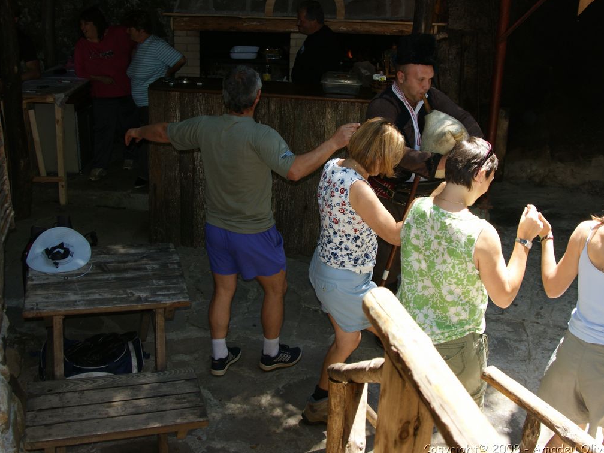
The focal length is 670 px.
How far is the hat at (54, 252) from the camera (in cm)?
368.0
